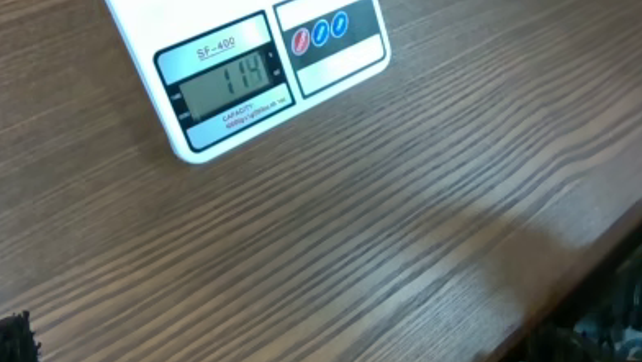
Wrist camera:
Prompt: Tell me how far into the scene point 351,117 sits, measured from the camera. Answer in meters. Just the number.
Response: 0.340

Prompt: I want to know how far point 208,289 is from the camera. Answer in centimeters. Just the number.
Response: 29.7

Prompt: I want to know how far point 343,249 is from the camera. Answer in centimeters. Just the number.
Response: 34.2

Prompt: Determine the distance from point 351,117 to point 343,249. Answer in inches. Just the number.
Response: 3.3

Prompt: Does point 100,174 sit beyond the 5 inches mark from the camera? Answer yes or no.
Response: yes

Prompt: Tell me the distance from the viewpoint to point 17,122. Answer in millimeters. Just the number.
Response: 241

